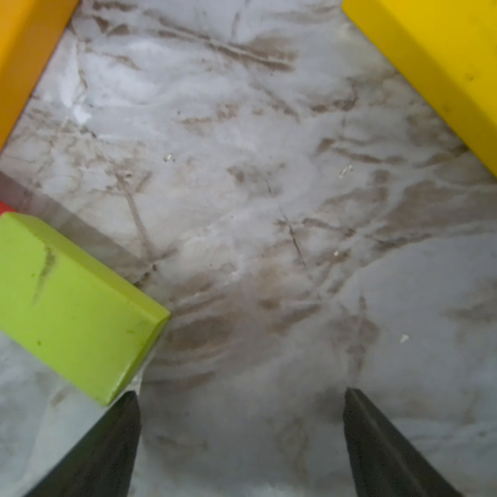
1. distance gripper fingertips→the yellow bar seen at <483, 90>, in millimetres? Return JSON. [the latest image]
{"estimate_mm": 121}
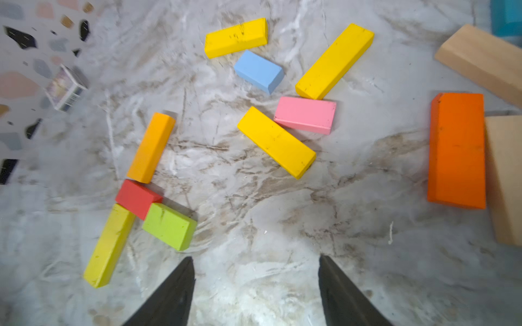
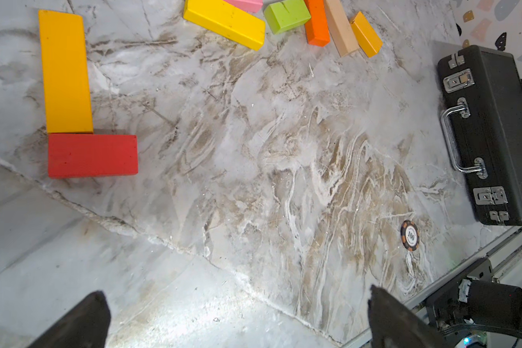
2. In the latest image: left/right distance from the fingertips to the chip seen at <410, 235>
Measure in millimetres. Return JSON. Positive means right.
{"right_mm": 255}
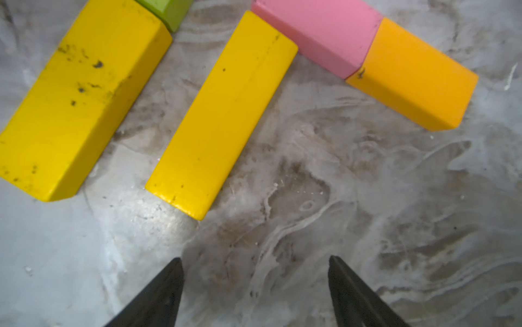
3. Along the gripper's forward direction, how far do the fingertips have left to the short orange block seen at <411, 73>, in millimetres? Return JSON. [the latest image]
{"estimate_mm": 39}
